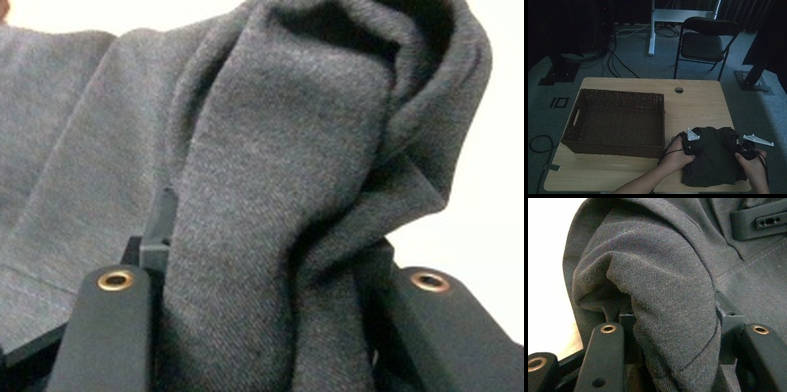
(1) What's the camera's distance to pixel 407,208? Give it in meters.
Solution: 0.075 m.
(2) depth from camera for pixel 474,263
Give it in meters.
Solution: 0.162 m.
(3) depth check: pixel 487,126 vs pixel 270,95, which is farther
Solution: Pixel 487,126.
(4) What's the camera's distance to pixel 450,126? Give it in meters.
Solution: 0.076 m.
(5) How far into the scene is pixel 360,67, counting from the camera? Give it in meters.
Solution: 0.066 m.
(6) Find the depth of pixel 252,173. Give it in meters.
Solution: 0.066 m.
